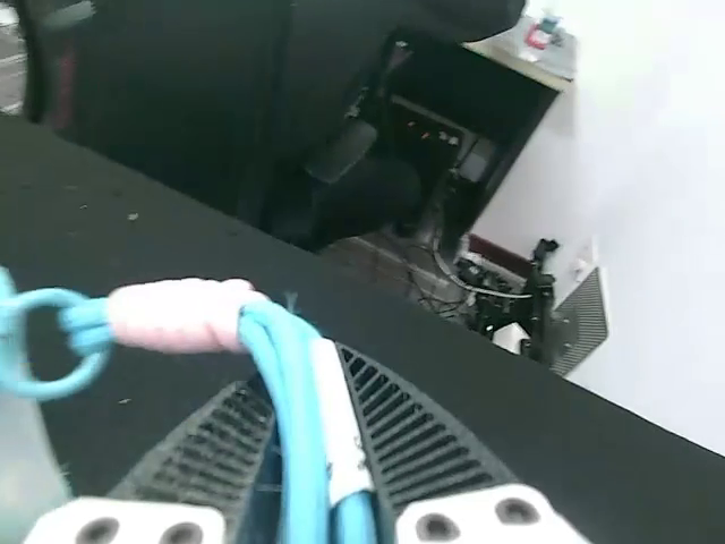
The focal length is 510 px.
**Question:** How far from the camera would you say the cluttered desk @ (534,62) is?
A) 663 millimetres
B) 3865 millimetres
C) 1194 millimetres
D) 2148 millimetres
**Answer:** C

**Question:** Which is at a greater distance from the camera, the point at (207,22) or the point at (416,467)?
A) the point at (207,22)
B) the point at (416,467)
**Answer:** A

**Question:** From where the camera stands, is the point at (475,478) or the point at (600,59) closer?
A) the point at (600,59)
B) the point at (475,478)
**Answer:** B

**Question:** Estimate the distance that separates the cluttered desk @ (534,62) and the point at (207,22).
A) 7400 millimetres
B) 871 millimetres
C) 3627 millimetres
D) 1778 millimetres
**Answer:** B

**Question:** the point at (246,33) or the point at (493,399) nearer to camera
A) the point at (493,399)
B) the point at (246,33)
**Answer:** A

**Question:** Could you work out the distance between the point at (416,467) and the point at (399,365)?
A) 190 millimetres
B) 323 millimetres
**Answer:** B

**Question:** From where this photo was taken, how far away is the point at (399,365)?
A) 207 millimetres
B) 1590 millimetres
C) 806 millimetres
D) 409 millimetres
**Answer:** D

